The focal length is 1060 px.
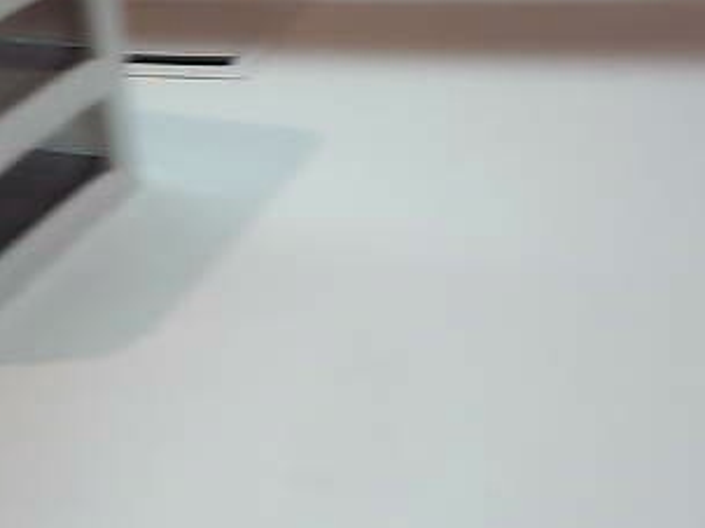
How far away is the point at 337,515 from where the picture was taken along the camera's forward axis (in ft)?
0.958

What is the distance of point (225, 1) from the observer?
26.68 inches

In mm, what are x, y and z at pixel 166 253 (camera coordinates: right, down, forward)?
(-73, -4, 414)

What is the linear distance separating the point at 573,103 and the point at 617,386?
0.707 feet

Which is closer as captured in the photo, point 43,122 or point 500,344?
point 500,344

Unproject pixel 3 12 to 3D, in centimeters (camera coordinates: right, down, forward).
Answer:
(-12.0, -8.7, 36.1)

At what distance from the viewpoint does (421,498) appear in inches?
11.69

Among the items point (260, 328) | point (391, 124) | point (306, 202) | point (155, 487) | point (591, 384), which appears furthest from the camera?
point (391, 124)

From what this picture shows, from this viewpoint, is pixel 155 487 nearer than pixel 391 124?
Yes

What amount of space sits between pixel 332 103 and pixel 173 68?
10.6cm

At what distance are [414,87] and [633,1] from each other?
166 millimetres

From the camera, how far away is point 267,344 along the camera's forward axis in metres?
0.361

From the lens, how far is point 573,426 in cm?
32.2

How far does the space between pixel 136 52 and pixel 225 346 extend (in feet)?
0.988

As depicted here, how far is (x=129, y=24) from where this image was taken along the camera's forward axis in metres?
0.649

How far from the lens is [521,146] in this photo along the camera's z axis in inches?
18.98

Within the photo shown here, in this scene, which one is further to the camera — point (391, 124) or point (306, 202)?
point (391, 124)

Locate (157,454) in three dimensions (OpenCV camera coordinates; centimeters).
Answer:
(-5.9, 5.7, 31.4)

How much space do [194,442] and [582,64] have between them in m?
0.328

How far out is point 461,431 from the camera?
0.321m

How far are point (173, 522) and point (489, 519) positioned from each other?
0.283 ft

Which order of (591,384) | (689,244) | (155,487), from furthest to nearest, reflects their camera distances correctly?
(689,244)
(591,384)
(155,487)

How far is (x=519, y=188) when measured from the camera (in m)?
0.450
